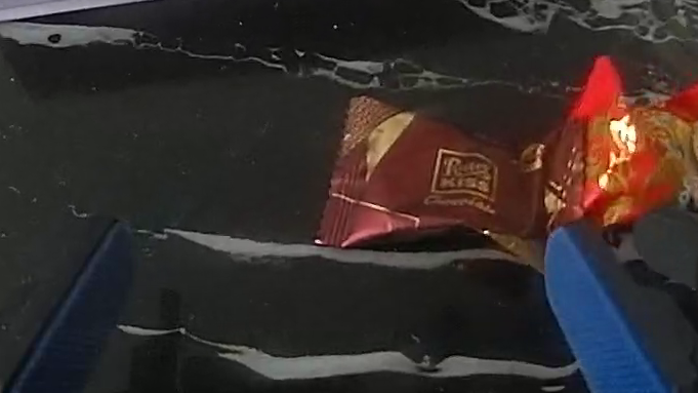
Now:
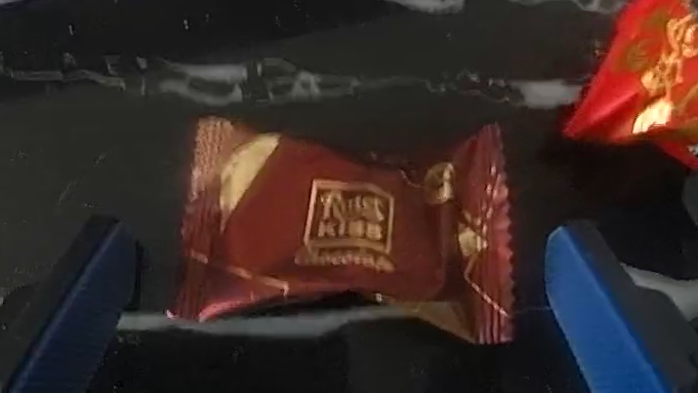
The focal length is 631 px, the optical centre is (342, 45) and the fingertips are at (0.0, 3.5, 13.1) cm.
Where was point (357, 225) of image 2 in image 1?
[471, 181]
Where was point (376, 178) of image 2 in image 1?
[485, 151]
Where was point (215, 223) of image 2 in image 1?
[362, 173]
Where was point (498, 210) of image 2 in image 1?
[575, 179]
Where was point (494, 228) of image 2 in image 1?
[572, 191]
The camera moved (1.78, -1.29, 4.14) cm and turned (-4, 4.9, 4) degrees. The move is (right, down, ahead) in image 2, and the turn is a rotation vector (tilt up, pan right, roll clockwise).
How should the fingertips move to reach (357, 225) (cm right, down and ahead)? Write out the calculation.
In image 1: (471, 181)
Lens distortion: small
Without the rotation = (471, 181) rotated by (4, -4.9, -4) degrees = (422, 127)
Shift in y = 127 - 225 = -98 px
Pixels from centre = 127 - 45 = 82 px
Depth = (focal length · move down - pixels from centre · move ahead) / shift = (631 · (-1.29) - 82 · 4.14) / (-98) = (-813.99 - 339.48) / (-98) = -1153.47 / (-98) = 11.8 cm
Right of the camera = (x - centre x) · depth / focal length = (357 - 342) · 11.8 / 631 = 0.3 cm
Down from the camera = (y - centre y) · depth / focal length = (225 - 45) · 11.8 / 631 = 3.4 cm
Offset = (right, down, depth) - fingertips = (0.3, 3.4, 11.8) - (0.0, 3.5, 13.1) = (0.3, -0.1, -1.3) cm
Would closing now pinch that exact spot? yes
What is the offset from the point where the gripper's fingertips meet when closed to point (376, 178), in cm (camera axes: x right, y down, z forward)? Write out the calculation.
In image 1: (485, 151)
Lens distortion: small
Without the rotation = (485, 151) rotated by (4, -4.9, -4) degrees = (434, 97)
Shift in y = 97 - 178 = -81 px
Pixels from centre = 97 - 45 = 52 px
Depth = (focal length · move down - pixels from centre · move ahead) / shift = (631 · (-1.29) - 52 · 4.14) / (-81) = (-813.99 - 215.28) / (-81) = -1029.27 / (-81) = 12.7 cm
Right of the camera = (x - centre x) · depth / focal length = (376 - 342) · 12.7 / 631 = 0.7 cm
Down from the camera = (y - centre y) · depth / focal length = (178 - 45) · 12.7 / 631 = 2.7 cm
Offset = (right, down, depth) - fingertips = (0.7, 2.7, 12.7) - (0.0, 3.5, 13.1) = (0.7, -0.8, -0.4) cm
Would closing now pinch that exact spot? yes
